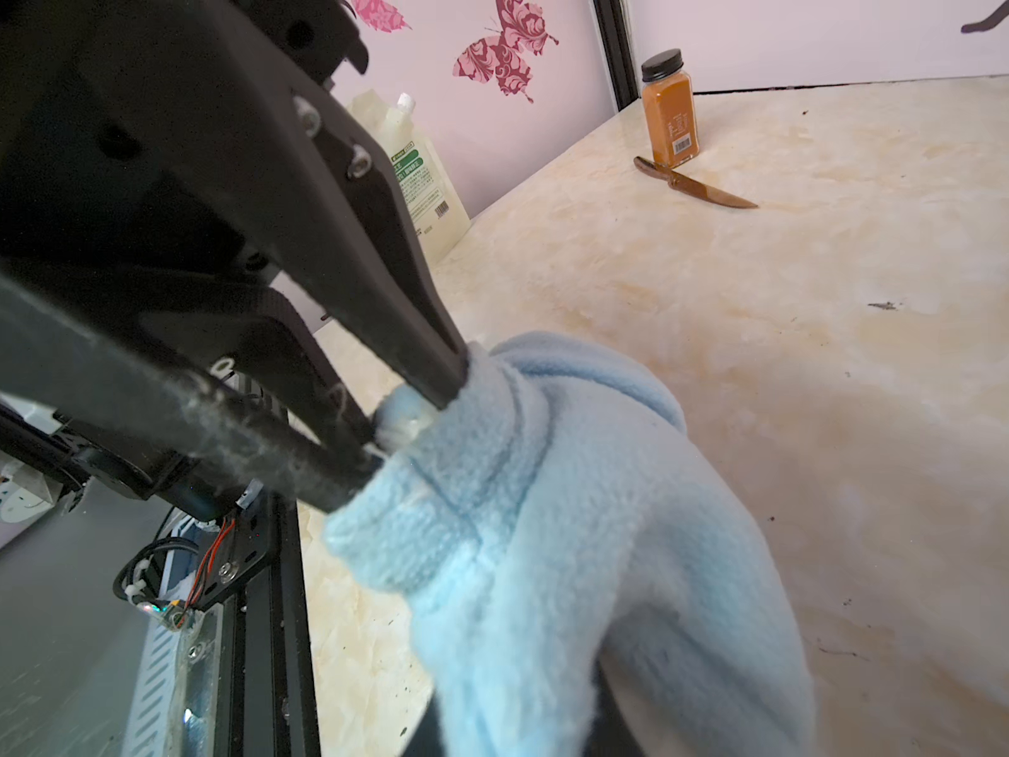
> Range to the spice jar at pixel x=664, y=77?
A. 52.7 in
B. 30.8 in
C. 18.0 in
C
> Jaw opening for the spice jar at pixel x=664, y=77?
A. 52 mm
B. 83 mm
A
